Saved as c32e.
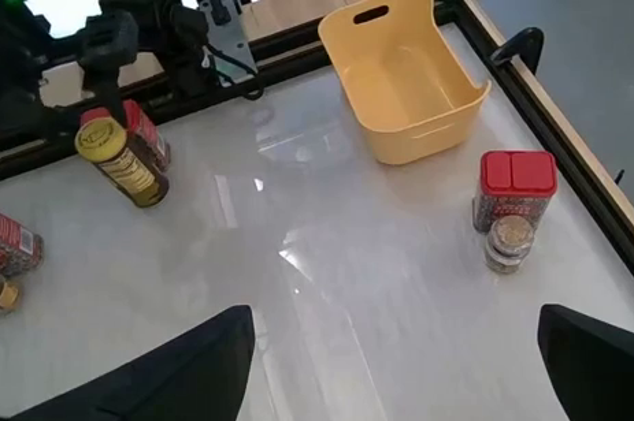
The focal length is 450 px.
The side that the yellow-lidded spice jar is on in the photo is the left.
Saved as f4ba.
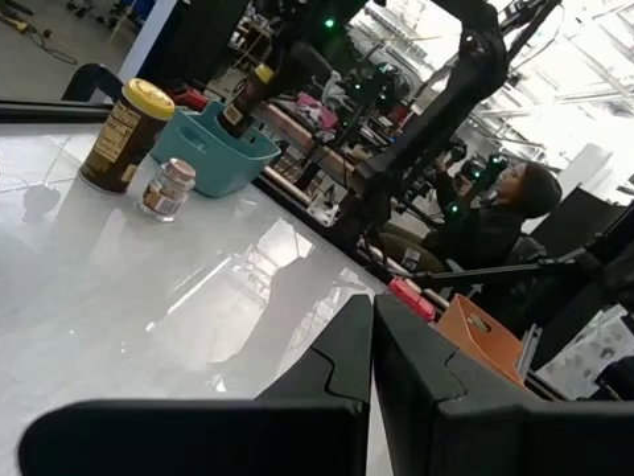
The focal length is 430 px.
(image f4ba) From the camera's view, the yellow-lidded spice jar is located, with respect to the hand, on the left.
